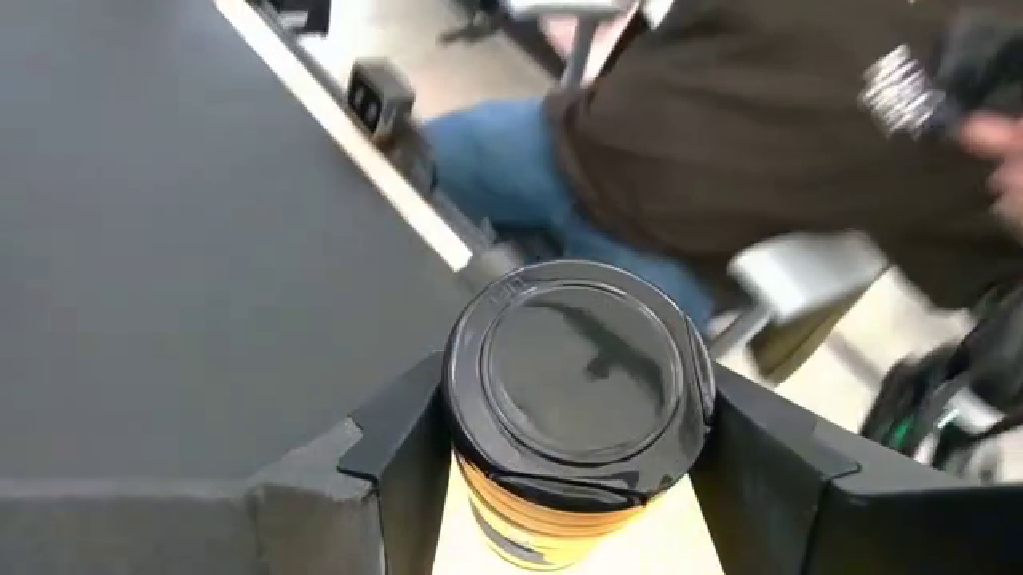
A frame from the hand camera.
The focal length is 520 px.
Judging by the image, how wide do you think the dark lid near x=581, y=388 is?

approx. 0.042 m

What depth would a depth sensor at the camera report for the dark lid near x=581, y=388?

approx. 0.082 m

